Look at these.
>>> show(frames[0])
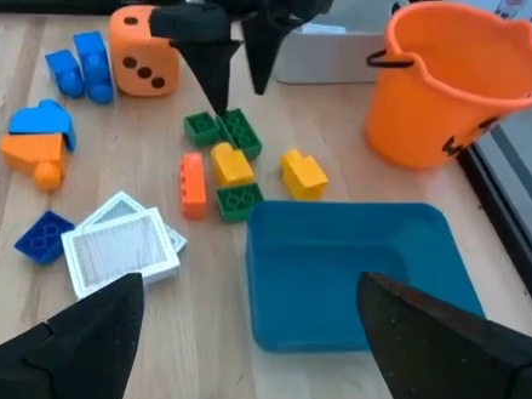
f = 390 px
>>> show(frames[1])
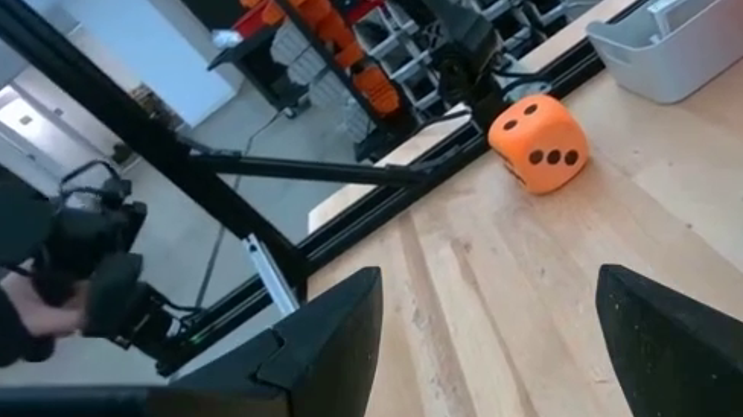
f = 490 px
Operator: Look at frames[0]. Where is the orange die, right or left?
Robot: Left.
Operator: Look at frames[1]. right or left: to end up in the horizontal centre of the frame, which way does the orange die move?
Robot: Left.
